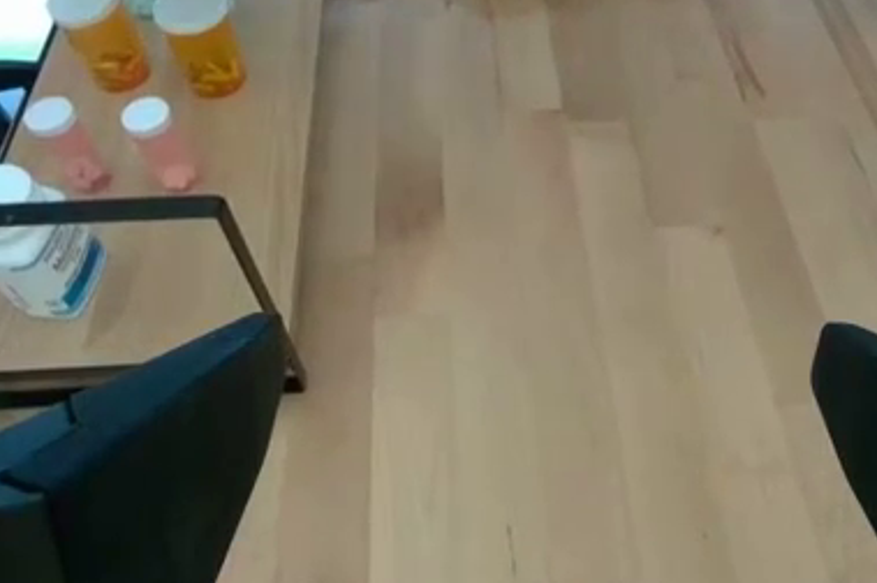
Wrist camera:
- end effector to the white bottle at (x=38, y=262) axial (millimeters): 251
- the white bottle at (x=38, y=262) L/R: left
